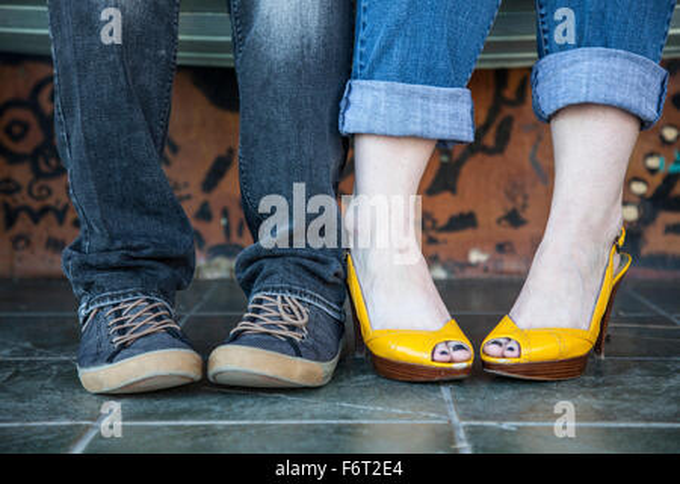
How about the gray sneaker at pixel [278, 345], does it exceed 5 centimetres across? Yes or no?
Yes.
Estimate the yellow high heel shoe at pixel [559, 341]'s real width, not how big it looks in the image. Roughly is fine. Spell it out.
Nine centimetres.
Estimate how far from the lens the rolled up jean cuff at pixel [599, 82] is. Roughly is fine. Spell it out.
Ninety-eight centimetres.
